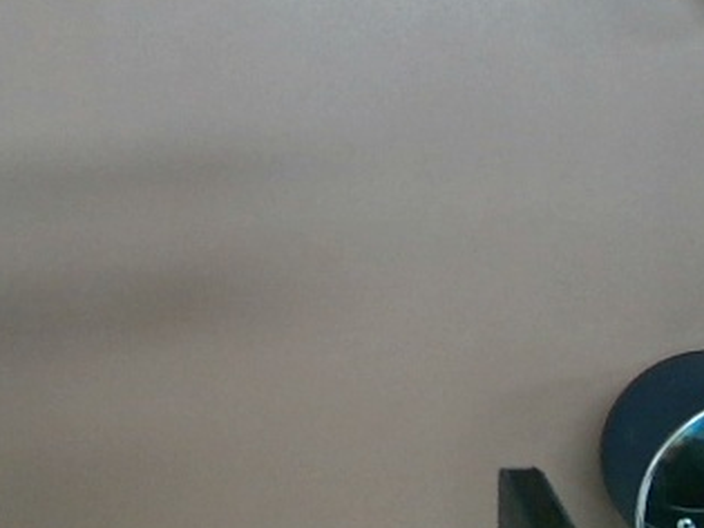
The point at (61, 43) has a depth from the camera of 57.2 cm.
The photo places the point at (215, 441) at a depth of 65.9 cm.
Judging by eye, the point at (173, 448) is 65.8 cm from the camera.
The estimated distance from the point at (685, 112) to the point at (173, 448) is 44.4 cm.
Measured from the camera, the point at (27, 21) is 56.6 cm away.
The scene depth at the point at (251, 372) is 64.6 cm.
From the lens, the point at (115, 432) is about 65.2 cm away.
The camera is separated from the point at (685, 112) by 61.5 cm.
